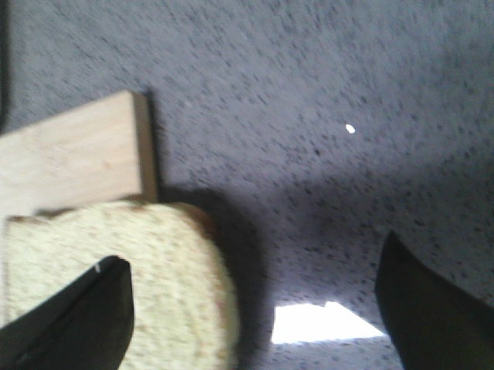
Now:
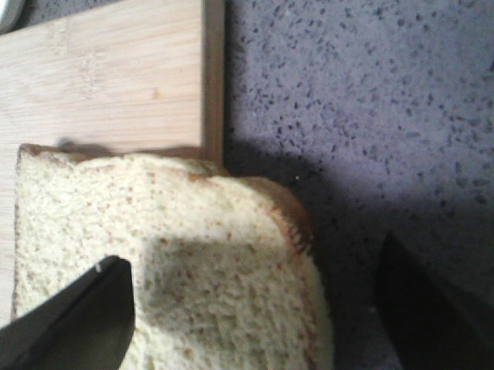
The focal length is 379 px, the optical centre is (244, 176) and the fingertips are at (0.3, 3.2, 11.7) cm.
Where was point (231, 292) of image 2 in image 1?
[166, 276]
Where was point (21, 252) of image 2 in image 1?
[10, 297]
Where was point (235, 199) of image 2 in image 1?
[162, 216]
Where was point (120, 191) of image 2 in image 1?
[86, 231]
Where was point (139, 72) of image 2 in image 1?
[92, 152]
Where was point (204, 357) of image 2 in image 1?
[153, 326]
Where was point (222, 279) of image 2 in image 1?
[160, 269]
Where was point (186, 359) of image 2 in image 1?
[142, 332]
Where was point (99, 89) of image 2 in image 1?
[63, 169]
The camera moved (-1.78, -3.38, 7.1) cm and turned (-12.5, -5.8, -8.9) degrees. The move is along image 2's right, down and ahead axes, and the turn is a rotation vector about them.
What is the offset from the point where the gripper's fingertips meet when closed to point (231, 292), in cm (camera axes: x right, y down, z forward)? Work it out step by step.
In image 1: (166, 276)
Lens distortion: small
With the camera's turn undone = (166, 276) rotated by (12.5, 5.8, 8.9) degrees = (199, 181)
Disparity in y = 181 - 292 = -111 px
Pixels from centre = 181 - 176 = 5 px
Depth = (focal length × move down - pixels from centre × move ahead) / disparity = (379 × (-3.38) - 5 × 7.1) / (-111) = (-1281.02 - 35.5) / (-111) = -1316.52 / (-111) = 11.9 cm
Right of the camera = (x - centre x) × depth / focal length = (231 - 244) × 11.9 / 379 = -0.4 cm
Down from the camera = (y - centre y) × depth / focal length = (292 - 176) × 11.9 / 379 = 3.6 cm
From the fingertips = (right, down, depth) - fingertips = (-0.4, 3.6, 11.9) - (0.3, 3.2, 11.7) = (-0.7, 0.4, 0.2) cm
Between the fingers? yes
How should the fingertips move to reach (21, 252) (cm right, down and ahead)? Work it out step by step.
In image 1: (10, 297)
Lens distortion: small
With the camera's turn undone = (10, 297) rotated by (12.5, 5.8, 8.9) degrees = (58, 176)
Disparity in y = 176 - 252 = -76 px
Pixels from centre = 176 - 176 = 0 px
Depth = (focal length × move down - pixels from centre × move ahead) / disparity = (379 × (-3.38) - 0 × 7.1) / (-76) = (-1281.02 - 0) / (-76) = -1281.02 / (-76) = 16.9 cm
Right of the camera = (x - centre x) × depth / focal length = (21 - 244) × 16.9 / 379 = -9.9 cm
Down from the camera = (y - centre y) × depth / focal length = (252 - 176) × 16.9 / 379 = 3.4 cm
From the fingertips = (right, down, depth) - fingertips = (-9.9, 3.4, 16.9) - (0.3, 3.2, 11.7) = (-10.2, 0.2, 5.2) cm
Between the fingers? no
